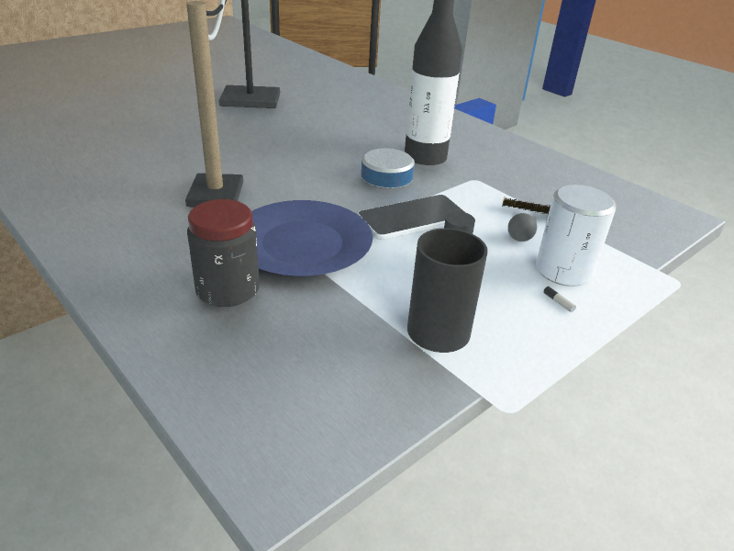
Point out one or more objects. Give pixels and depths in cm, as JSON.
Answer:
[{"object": "phone", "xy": [408, 216], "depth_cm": 87.7}, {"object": "jar", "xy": [223, 252], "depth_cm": 65.2}, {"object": "bolt", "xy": [526, 206], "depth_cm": 90.8}, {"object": "can", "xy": [387, 168], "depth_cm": 94.0}]

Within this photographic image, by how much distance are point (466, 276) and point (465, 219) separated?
0.818 ft

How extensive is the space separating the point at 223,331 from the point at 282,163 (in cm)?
42.4

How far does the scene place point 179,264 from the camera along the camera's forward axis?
2.510ft

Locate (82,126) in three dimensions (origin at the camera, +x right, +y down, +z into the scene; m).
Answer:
(-0.515, -0.269, 1.093)

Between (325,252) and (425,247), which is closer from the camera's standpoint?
(425,247)

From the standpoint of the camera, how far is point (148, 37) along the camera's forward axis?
1.567 metres

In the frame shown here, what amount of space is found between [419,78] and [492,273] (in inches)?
14.35

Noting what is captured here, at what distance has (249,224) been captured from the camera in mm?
662

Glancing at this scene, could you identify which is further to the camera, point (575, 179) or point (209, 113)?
point (575, 179)

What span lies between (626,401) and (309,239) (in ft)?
4.224

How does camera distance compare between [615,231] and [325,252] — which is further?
[615,231]

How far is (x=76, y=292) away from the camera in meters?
0.710

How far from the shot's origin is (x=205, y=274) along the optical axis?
2.202 feet

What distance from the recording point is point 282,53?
151.2 cm

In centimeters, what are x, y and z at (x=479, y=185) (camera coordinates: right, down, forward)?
(18.3, -14.6, 98.5)

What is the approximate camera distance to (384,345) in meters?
0.664

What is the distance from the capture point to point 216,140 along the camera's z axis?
86.1 cm
